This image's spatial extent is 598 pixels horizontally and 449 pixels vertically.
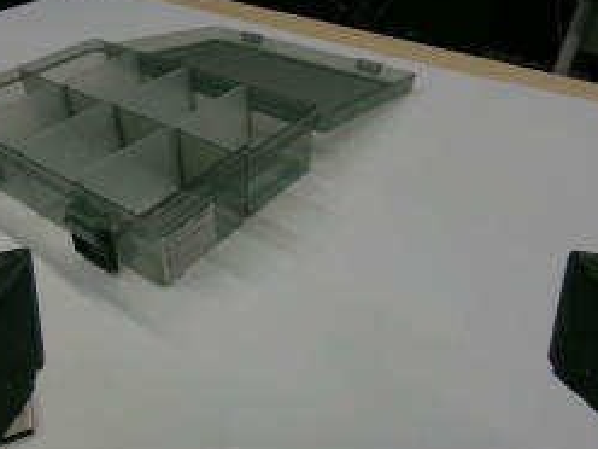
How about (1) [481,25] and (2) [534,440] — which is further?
(1) [481,25]

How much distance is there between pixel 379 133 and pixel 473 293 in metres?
0.146

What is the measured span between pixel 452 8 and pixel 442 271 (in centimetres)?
168.4

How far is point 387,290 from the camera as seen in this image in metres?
0.242

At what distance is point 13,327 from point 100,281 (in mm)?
177

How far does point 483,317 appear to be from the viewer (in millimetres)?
232

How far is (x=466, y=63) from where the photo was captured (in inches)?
19.42

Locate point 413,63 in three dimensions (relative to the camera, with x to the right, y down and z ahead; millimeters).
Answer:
(94, -133, 448)

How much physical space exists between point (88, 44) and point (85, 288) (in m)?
0.220

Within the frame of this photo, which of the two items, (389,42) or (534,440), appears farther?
(389,42)

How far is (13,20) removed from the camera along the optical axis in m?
0.523

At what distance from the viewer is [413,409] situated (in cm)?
19.6

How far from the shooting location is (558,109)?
38.7cm

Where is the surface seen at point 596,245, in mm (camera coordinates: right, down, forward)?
(146, 10, 273)

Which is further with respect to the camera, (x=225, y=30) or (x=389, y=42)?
(x=389, y=42)

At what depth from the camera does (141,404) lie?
0.190 m

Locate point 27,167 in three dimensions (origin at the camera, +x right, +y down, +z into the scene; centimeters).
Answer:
(-13.2, -2.8, 24.4)

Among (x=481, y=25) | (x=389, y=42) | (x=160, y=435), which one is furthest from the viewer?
(x=481, y=25)

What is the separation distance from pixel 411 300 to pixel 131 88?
242mm

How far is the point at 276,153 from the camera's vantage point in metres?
0.265

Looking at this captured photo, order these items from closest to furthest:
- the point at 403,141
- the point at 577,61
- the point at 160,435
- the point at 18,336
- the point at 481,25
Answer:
1. the point at 18,336
2. the point at 160,435
3. the point at 403,141
4. the point at 577,61
5. the point at 481,25

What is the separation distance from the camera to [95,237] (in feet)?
0.738

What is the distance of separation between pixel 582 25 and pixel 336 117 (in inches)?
56.26
